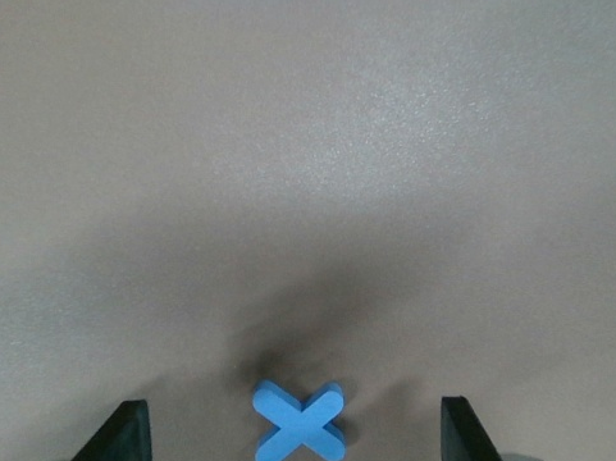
How would the gripper need to translate, in its own coordinates, for its tips to touch the blue cross-shaped letter at column 299, row 423?
Right by 0.0 cm, down by 0.8 cm, forward by 0.5 cm
